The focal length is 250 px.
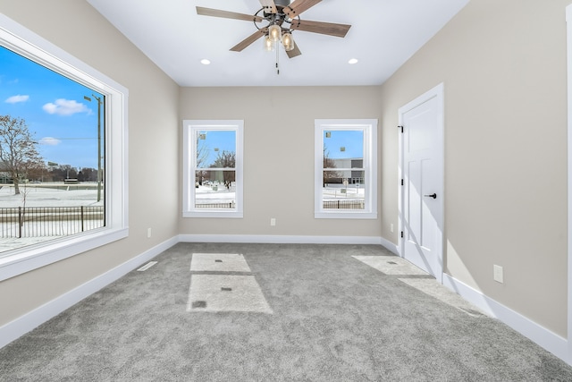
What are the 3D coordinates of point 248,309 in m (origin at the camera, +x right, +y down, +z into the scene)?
(-0.32, 1.01, 2.12)

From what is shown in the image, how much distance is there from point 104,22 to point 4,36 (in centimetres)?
106

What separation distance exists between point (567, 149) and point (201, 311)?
2.81 meters

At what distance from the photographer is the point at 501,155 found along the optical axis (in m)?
2.00

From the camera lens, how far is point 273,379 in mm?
1369

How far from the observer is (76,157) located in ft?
8.16

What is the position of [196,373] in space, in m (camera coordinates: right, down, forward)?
(-0.51, 1.03, 1.40)

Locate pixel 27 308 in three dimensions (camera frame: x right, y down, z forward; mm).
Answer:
(-1887, 854, 1813)

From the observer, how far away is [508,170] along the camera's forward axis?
1.95 metres

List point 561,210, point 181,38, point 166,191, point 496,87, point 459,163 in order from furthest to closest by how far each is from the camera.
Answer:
point 166,191
point 181,38
point 459,163
point 496,87
point 561,210

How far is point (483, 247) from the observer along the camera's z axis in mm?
2180

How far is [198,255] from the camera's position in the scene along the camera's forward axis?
3.67 meters

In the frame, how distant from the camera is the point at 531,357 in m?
1.56

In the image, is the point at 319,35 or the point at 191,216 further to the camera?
the point at 191,216

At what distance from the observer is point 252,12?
8.19 ft

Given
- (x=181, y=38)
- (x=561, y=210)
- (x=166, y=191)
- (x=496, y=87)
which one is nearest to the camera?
(x=561, y=210)

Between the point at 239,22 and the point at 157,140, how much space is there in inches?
80.0

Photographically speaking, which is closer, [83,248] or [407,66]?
[83,248]

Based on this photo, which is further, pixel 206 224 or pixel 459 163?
pixel 206 224

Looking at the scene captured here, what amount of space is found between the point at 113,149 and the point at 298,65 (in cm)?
266

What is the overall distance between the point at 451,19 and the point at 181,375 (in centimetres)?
379

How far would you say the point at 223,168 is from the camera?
4523mm

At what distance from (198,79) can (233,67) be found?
2.54ft
